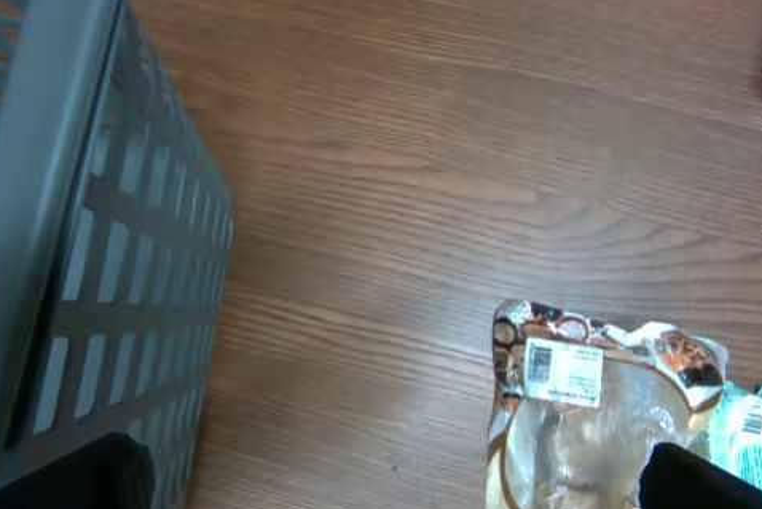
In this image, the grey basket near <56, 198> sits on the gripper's left.
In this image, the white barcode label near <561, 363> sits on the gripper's right.
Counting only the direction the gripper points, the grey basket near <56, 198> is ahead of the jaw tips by 1.3 in.
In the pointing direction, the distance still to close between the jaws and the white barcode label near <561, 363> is 8.3 in.
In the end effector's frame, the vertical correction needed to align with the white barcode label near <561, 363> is 4.9 in down.
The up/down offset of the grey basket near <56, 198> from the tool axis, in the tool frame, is 1.6 in up.
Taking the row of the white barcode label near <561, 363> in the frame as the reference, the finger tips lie below it.
